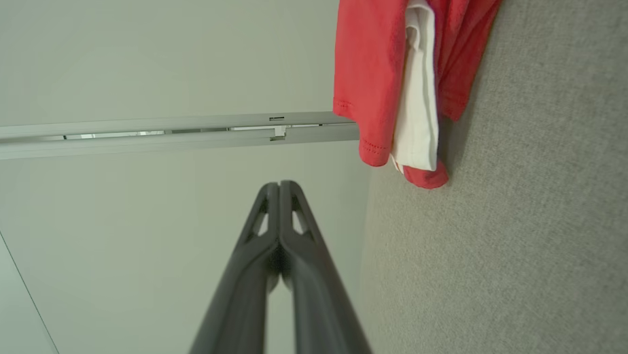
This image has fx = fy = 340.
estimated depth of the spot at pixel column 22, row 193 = 67 cm
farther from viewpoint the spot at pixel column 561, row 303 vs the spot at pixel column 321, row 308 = the spot at pixel column 561, row 303
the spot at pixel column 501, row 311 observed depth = 19 cm
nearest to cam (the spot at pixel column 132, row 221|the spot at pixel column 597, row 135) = the spot at pixel column 597, row 135
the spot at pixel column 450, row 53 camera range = 20 cm
